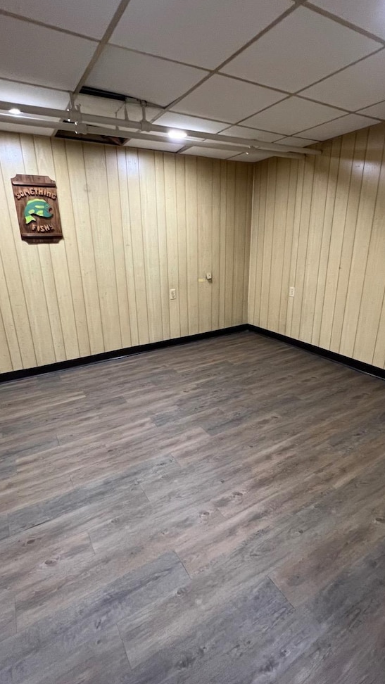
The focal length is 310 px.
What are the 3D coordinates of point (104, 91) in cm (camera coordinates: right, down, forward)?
(-62, -177, 225)

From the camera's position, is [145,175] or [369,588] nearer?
[369,588]

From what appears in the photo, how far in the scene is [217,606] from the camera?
1.31 meters

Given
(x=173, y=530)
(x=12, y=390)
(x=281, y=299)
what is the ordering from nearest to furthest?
(x=173, y=530) < (x=12, y=390) < (x=281, y=299)

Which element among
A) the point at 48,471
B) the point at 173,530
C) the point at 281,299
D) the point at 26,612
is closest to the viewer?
the point at 26,612

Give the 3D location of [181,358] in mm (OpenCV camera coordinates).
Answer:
(-146, 220, 4046)

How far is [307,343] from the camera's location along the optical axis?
13.7ft

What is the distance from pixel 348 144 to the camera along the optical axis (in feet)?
10.8

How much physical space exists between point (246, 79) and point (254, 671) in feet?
10.1

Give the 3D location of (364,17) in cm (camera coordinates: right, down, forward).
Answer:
(82, -155, 153)

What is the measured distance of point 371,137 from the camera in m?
3.07

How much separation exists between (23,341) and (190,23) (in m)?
3.10

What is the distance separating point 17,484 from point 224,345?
3105 mm

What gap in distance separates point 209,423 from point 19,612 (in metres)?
1.67

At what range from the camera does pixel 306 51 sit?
180 cm

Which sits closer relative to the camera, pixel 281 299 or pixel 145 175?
pixel 145 175

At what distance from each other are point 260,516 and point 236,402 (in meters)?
1.27

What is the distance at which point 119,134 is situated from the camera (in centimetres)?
268

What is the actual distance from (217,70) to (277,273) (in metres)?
2.76

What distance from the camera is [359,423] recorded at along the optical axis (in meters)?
2.58

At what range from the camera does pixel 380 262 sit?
3.20 meters

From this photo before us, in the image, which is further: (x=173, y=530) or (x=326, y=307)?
(x=326, y=307)

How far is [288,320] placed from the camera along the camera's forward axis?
439cm
